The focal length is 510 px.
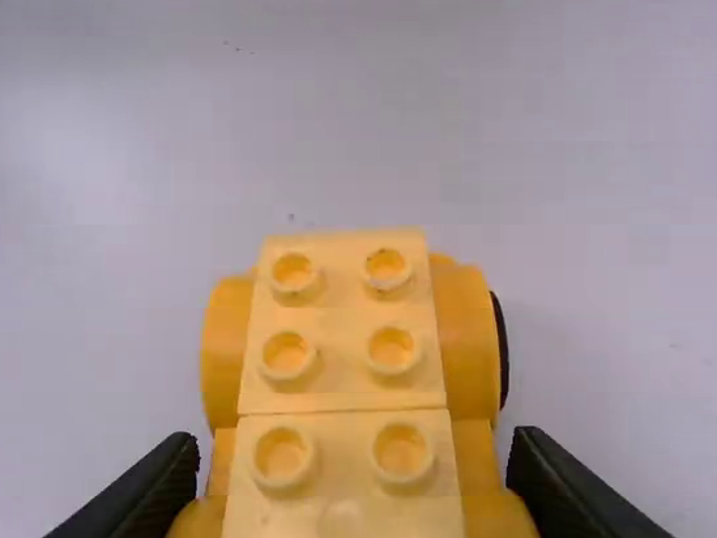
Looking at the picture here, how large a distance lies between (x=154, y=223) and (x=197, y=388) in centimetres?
6.5

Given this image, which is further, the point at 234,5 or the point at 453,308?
the point at 234,5

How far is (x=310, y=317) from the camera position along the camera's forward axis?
90 millimetres

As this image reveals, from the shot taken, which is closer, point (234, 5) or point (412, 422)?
point (412, 422)

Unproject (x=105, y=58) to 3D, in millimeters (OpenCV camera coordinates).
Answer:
(-120, -100, 242)

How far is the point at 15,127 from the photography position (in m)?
0.212

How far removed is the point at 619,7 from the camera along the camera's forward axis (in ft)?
0.735

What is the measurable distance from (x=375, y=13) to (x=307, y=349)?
8.20 inches

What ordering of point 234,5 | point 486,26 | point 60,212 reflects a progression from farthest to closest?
point 234,5 → point 486,26 → point 60,212

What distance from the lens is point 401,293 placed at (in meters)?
0.091

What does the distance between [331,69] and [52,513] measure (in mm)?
180

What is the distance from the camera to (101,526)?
61 mm

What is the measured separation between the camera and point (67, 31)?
26.3 centimetres

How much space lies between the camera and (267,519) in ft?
0.228

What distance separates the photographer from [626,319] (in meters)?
0.127

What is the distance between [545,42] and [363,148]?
0.318 feet

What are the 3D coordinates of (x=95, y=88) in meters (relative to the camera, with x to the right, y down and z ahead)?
(-0.116, -0.080, 0.224)
